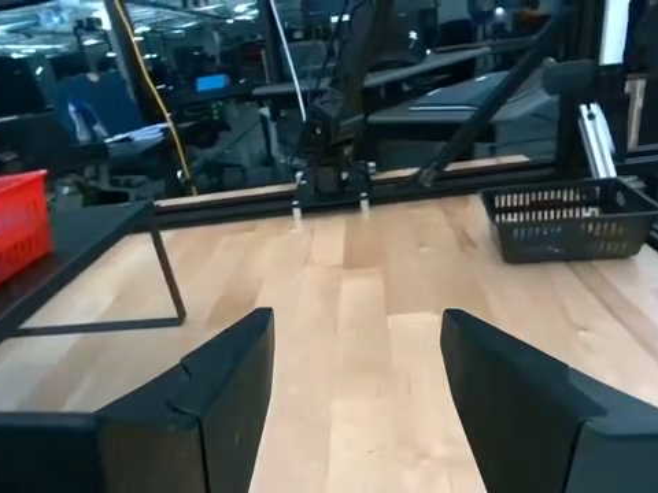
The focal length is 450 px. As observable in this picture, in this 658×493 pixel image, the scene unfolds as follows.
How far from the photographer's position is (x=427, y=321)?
39.3 cm

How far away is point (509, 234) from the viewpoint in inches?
17.67

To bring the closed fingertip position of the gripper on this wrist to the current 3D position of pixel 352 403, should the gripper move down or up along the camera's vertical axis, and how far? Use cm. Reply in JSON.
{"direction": "down", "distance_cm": 9.2}

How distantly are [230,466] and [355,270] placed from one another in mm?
422

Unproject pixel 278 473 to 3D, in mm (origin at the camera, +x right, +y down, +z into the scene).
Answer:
(-31, 141, 272)

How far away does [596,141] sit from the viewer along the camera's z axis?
1.899ft

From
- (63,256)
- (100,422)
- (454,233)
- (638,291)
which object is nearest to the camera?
(100,422)

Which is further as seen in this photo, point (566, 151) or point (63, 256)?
point (566, 151)

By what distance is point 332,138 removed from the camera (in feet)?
2.053

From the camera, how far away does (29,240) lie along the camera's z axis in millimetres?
283

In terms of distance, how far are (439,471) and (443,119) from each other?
690mm

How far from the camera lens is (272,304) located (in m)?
0.447

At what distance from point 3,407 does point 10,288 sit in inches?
6.63

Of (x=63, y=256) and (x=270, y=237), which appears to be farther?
(x=270, y=237)

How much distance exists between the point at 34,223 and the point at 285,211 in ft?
1.336

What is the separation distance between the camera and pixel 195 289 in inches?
19.60

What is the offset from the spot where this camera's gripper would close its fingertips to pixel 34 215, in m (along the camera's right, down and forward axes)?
(-0.202, -0.041, 0.177)

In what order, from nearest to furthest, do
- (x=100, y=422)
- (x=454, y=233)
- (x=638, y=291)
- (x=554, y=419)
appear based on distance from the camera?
(x=100, y=422)
(x=554, y=419)
(x=638, y=291)
(x=454, y=233)

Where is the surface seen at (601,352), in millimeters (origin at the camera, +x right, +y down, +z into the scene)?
(201, 79, 332)

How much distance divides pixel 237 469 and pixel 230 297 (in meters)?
0.406

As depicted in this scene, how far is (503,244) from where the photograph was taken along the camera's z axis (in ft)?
1.492

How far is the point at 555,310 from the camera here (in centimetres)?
38.5

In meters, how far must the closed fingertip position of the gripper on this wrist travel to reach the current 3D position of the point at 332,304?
0.329

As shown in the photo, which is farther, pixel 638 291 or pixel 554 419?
pixel 638 291

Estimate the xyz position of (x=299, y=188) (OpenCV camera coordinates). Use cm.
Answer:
(-4.5, -8.8, 67.0)

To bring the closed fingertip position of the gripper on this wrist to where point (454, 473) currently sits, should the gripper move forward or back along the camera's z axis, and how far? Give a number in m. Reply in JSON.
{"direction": "forward", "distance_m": 0.150}

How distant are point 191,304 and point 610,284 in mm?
407
